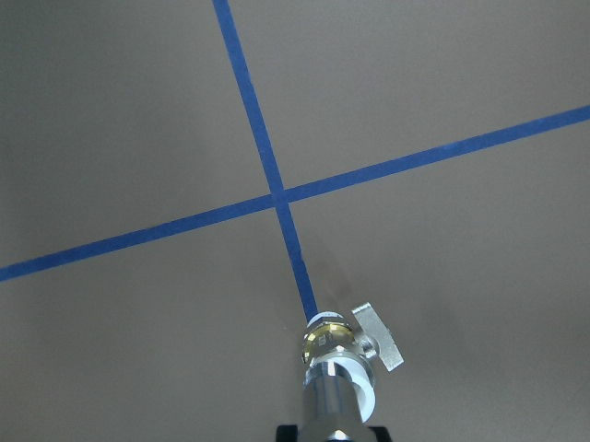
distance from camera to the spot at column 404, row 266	12.5in
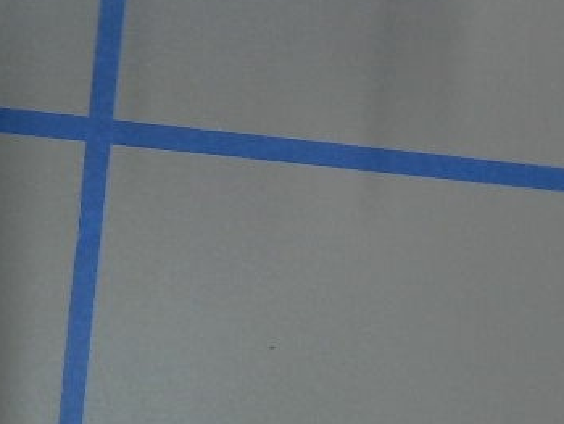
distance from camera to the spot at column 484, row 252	13.0in
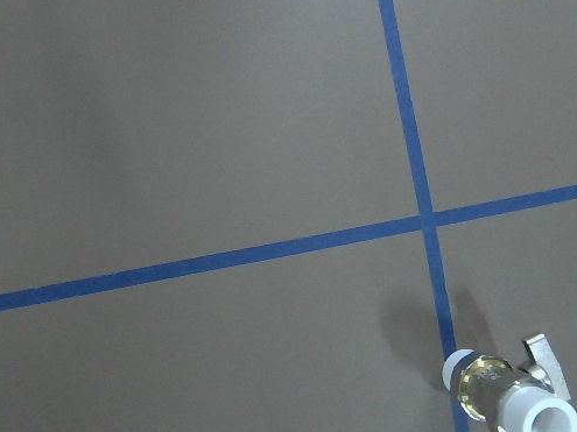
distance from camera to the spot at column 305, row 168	14.1in
